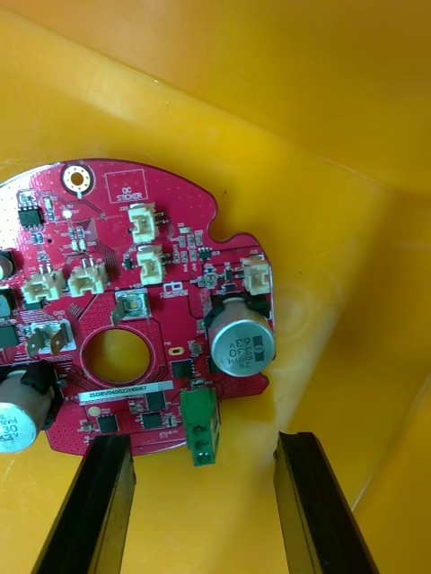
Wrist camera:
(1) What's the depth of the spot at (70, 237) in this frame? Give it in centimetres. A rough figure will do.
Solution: 9
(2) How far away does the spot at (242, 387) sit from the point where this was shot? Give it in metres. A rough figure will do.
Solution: 0.11
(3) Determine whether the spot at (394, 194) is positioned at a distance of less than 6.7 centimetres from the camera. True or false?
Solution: False.
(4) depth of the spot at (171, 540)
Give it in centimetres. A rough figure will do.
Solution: 12
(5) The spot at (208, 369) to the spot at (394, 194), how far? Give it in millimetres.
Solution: 76
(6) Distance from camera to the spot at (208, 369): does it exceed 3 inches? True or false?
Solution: True.
